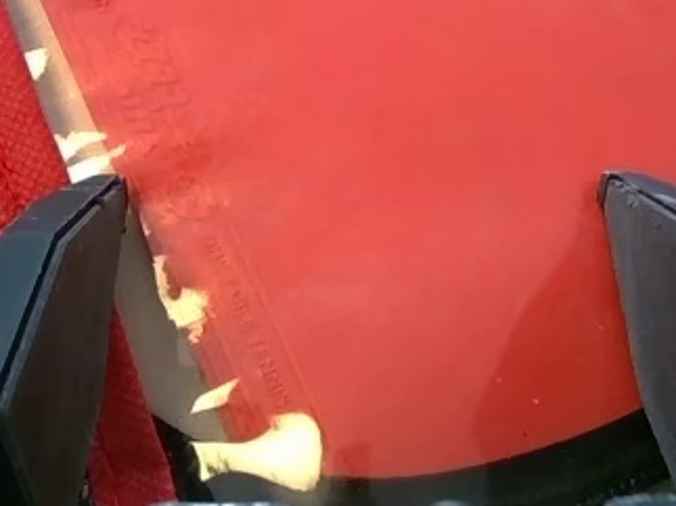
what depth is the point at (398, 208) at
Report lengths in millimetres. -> 131
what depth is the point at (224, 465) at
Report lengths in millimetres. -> 123
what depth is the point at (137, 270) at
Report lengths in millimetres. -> 128
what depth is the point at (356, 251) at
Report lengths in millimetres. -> 129
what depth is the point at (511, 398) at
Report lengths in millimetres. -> 127
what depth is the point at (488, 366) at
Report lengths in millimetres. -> 128
